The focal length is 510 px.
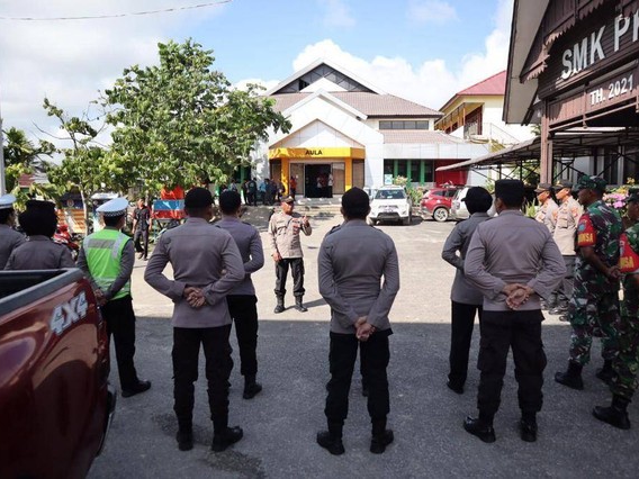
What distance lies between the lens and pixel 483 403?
3.74m

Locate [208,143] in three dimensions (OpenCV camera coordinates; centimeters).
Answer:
(-433, -376, 2006)

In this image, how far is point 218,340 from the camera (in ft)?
12.2

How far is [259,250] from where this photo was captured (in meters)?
4.76

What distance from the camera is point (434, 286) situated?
957 cm

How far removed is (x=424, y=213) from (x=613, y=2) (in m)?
16.5

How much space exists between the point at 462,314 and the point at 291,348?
217cm

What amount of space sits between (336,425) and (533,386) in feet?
4.79

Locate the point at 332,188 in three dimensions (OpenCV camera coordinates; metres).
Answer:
(0.82, -3.26, 32.65)

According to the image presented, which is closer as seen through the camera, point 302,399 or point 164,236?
point 164,236

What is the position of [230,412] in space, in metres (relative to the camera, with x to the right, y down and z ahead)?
(-0.75, 1.45, 4.30)

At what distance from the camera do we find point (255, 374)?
4820 mm

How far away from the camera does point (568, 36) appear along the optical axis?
31.5 feet

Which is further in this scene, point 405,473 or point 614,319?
point 614,319

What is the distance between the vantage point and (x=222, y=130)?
68.7 feet

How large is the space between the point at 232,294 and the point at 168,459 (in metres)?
1.55

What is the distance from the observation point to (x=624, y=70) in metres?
7.79

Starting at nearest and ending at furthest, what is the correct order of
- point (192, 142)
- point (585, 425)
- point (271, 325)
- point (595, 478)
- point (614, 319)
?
point (595, 478), point (585, 425), point (614, 319), point (271, 325), point (192, 142)

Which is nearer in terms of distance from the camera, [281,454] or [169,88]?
[281,454]

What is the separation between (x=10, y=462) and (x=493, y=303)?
3.08 m

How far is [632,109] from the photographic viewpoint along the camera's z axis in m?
8.96

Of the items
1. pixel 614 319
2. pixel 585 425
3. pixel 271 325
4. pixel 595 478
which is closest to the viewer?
pixel 595 478

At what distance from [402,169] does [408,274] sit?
2383 cm
